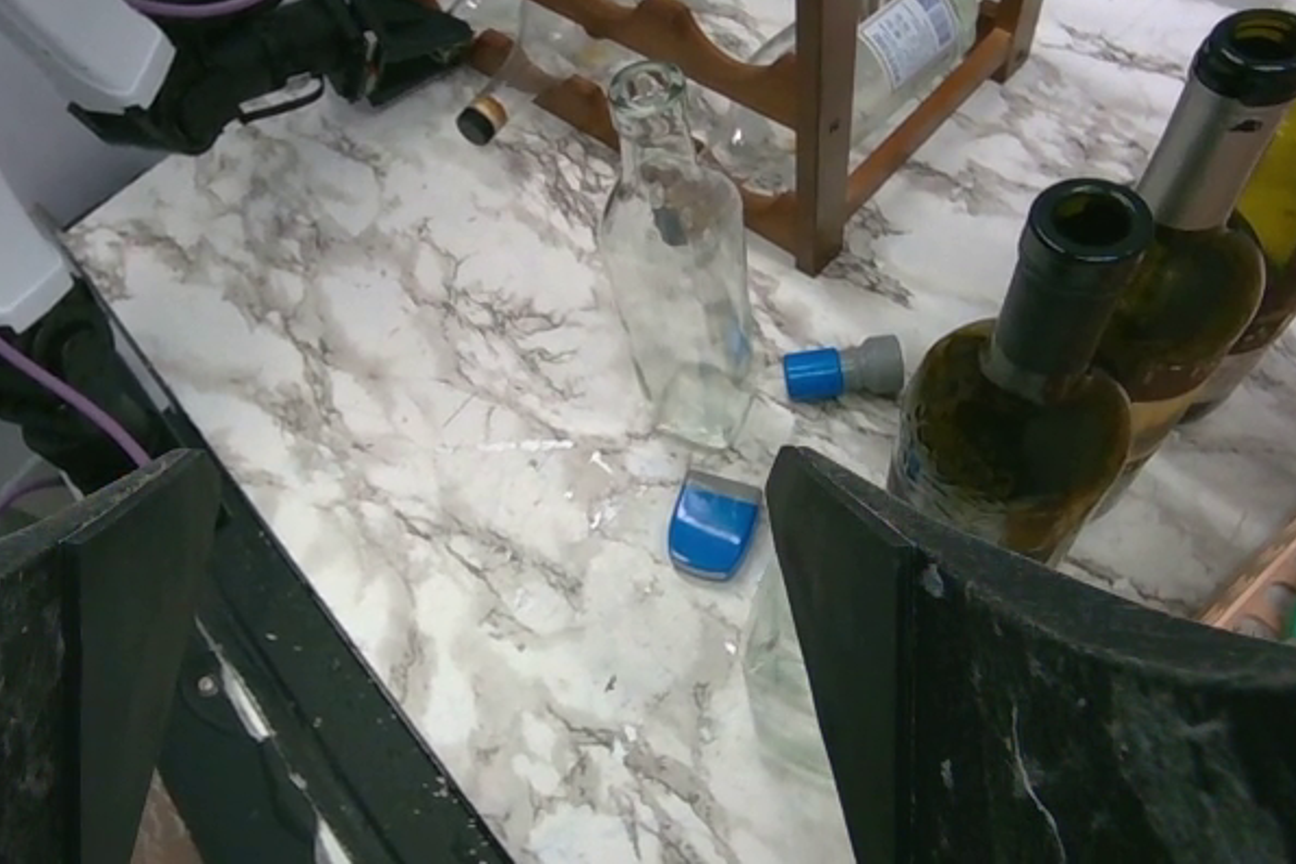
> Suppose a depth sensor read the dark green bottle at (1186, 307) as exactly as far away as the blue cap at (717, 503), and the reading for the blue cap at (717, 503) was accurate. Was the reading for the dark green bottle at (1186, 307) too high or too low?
too high
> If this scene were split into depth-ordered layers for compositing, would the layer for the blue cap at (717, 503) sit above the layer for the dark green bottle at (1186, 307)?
no
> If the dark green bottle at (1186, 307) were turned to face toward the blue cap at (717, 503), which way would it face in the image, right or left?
left
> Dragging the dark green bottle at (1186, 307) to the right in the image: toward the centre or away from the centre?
away from the centre
